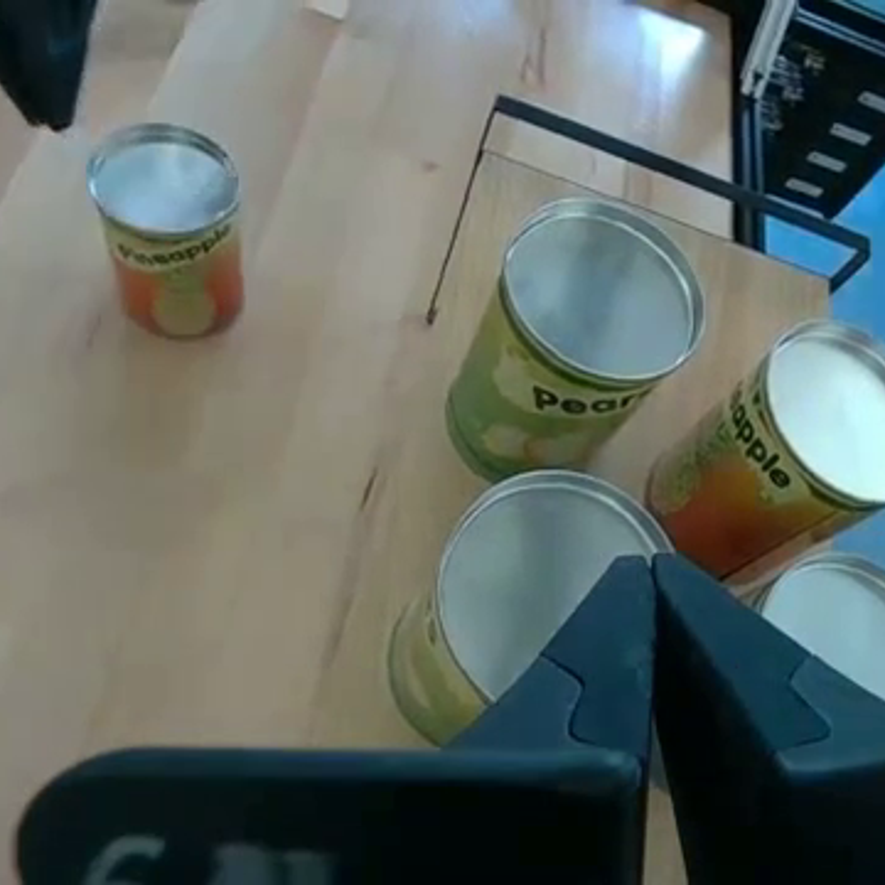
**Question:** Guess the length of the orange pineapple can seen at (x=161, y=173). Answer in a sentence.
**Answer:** Measured along its longest side, the orange pineapple can seen at (x=161, y=173) is about 112 millimetres.

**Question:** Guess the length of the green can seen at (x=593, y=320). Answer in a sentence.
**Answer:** Measured along its longest side, the green can seen at (x=593, y=320) is about 114 millimetres.

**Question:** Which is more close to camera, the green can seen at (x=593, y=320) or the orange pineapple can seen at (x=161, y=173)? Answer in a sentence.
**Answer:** Of the green can seen at (x=593, y=320) and the orange pineapple can seen at (x=161, y=173), nearest the camera position is the green can.

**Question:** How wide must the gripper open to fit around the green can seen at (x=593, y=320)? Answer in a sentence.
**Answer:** The green can seen at (x=593, y=320) measures 58 millimetres across.

